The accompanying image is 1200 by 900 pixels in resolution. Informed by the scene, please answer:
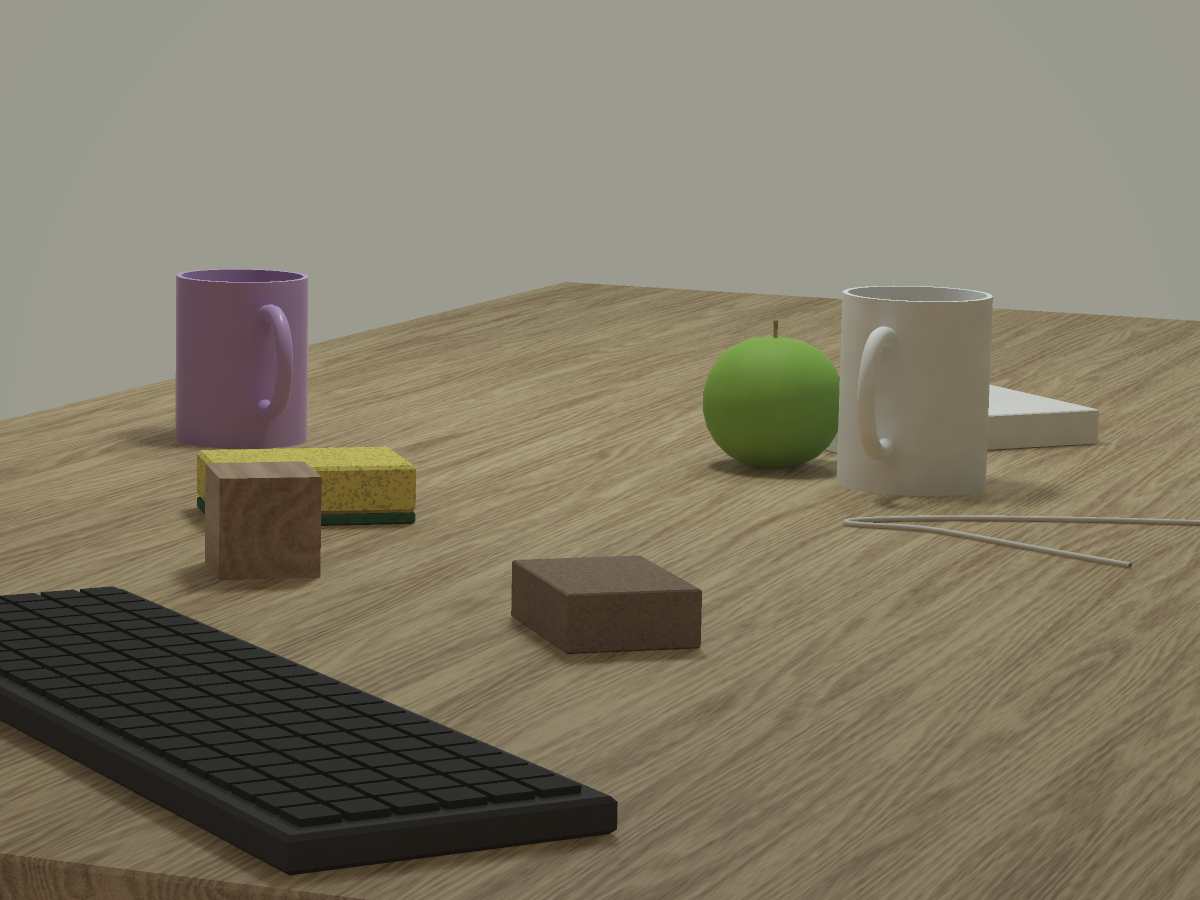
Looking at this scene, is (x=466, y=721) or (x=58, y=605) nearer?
(x=466, y=721)

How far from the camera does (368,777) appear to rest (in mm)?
1313

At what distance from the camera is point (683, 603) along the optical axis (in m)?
1.63

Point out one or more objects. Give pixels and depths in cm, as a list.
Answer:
- cube (262, 520): 177.3 cm

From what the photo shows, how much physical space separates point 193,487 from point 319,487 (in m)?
0.28

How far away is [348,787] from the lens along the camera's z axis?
1.30m

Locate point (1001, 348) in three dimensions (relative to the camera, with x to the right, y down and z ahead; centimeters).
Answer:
(30.1, -7.6, 276.7)

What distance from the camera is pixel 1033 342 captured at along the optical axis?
9.217 ft

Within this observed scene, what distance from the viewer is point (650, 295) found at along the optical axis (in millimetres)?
3081

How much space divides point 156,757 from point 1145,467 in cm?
98.1

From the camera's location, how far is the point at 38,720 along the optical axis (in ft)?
4.68

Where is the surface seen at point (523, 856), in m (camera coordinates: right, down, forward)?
(-0.026, 0.141, 1.276)

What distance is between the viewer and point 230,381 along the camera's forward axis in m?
2.18

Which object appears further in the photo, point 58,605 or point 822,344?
point 822,344

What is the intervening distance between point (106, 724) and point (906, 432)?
2.529 ft

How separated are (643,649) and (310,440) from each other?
0.64 metres

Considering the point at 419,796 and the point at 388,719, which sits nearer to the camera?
the point at 419,796

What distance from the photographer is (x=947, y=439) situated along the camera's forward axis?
2068mm
